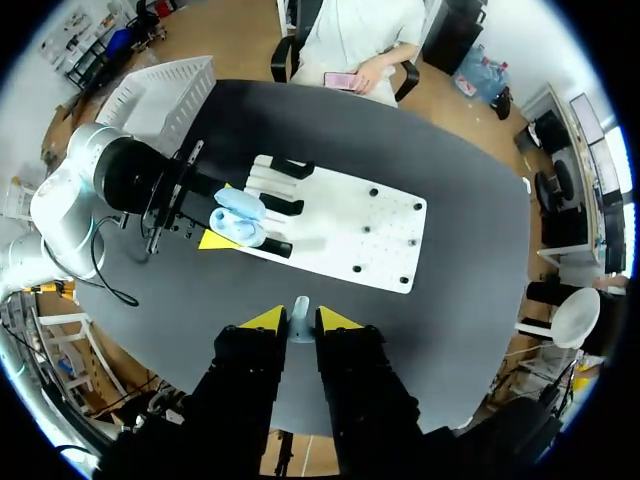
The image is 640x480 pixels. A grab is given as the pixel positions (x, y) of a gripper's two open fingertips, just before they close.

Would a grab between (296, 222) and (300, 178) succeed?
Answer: No

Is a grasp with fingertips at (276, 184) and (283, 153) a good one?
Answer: Yes

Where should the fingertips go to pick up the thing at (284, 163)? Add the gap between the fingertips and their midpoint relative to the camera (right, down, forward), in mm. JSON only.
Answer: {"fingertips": [[289, 183], [296, 159]], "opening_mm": 43, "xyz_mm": [-24, -96, 318]}

